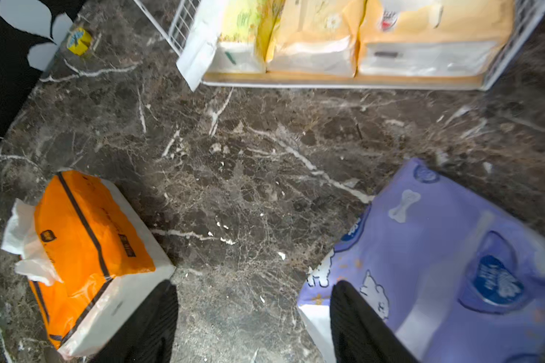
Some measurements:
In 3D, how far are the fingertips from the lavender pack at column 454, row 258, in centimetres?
12.4 cm

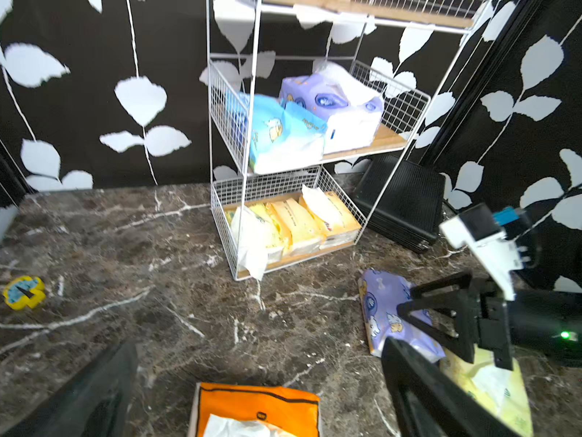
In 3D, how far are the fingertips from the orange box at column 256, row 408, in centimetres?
24.3 cm

